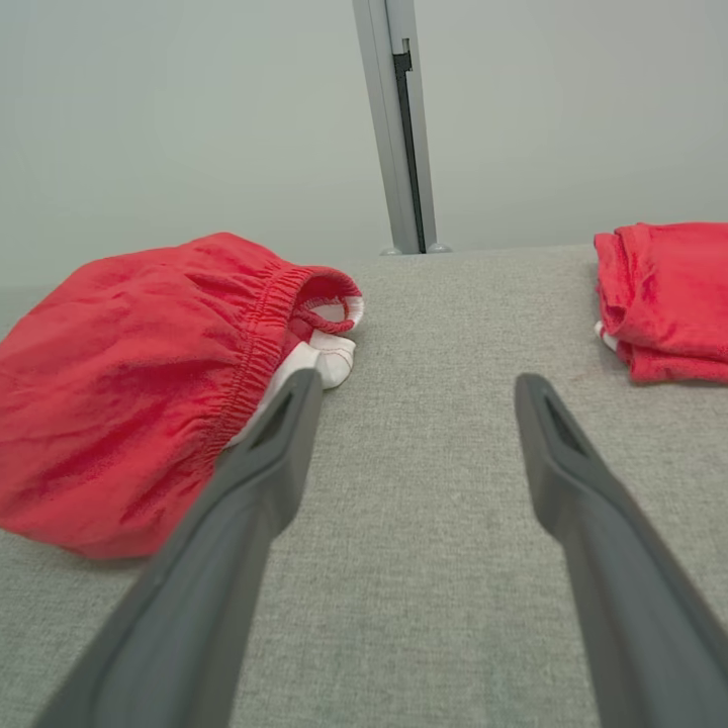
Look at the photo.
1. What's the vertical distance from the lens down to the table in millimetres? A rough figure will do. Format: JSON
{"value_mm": 172}
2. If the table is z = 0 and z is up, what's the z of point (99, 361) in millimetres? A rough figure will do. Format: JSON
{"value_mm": 71}
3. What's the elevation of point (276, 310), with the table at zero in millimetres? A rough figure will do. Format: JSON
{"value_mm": 54}
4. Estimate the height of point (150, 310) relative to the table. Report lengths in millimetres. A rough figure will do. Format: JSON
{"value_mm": 78}
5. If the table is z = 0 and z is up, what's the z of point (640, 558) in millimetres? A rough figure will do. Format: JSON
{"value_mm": 106}
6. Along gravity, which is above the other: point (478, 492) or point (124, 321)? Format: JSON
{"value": "point (124, 321)"}
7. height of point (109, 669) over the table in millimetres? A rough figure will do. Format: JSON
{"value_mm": 117}
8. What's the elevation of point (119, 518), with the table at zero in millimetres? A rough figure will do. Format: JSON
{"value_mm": 31}
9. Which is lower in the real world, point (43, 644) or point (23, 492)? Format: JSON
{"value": "point (43, 644)"}
